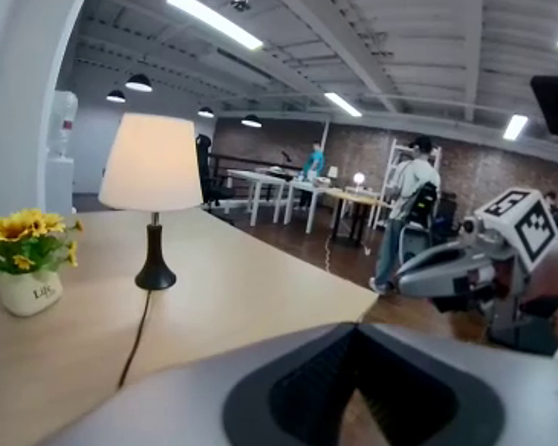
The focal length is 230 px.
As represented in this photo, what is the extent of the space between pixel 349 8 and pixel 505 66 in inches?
82.51

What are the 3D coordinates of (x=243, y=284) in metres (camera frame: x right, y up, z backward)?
(-0.092, -0.157, -0.591)

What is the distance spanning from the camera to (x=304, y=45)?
3021mm

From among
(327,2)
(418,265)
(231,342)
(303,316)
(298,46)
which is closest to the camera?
(418,265)

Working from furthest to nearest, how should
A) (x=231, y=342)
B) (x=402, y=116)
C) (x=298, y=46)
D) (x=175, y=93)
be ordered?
(x=175, y=93) > (x=402, y=116) > (x=298, y=46) > (x=231, y=342)

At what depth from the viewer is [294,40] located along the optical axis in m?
2.960

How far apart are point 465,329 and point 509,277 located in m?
2.156

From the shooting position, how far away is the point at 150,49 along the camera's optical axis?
3820 millimetres

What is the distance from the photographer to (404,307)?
74.44 inches

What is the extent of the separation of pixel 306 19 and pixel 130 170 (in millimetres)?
2597

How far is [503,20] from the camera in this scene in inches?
39.76

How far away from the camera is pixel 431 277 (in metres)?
0.198

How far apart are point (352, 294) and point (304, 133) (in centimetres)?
461.3

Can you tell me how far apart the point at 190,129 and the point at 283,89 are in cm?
493.5

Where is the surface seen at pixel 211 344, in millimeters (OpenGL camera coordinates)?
(-122, -208, -383)

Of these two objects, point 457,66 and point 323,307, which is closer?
point 323,307

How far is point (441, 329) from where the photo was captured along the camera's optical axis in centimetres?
156.7

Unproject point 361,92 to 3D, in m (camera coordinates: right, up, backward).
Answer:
(1.521, 2.597, -3.910)

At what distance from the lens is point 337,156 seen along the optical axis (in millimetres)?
4662

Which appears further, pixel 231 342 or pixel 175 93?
pixel 175 93

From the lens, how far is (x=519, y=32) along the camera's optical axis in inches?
39.77

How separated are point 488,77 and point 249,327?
394.1cm
